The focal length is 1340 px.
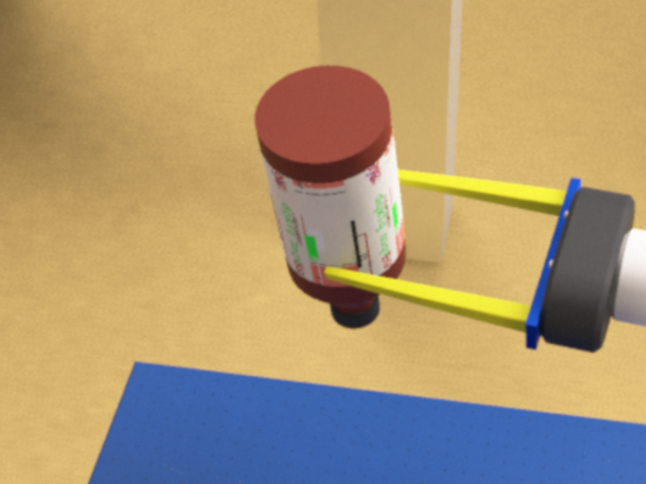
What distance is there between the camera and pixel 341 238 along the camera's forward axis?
2.310 feet

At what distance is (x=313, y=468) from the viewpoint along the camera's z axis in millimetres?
905

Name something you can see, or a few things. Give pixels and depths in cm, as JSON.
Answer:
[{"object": "bottle", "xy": [333, 183], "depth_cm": 67.1}]

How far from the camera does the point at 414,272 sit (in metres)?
2.076

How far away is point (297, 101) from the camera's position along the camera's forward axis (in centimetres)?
68.8

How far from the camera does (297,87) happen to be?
2.278 feet
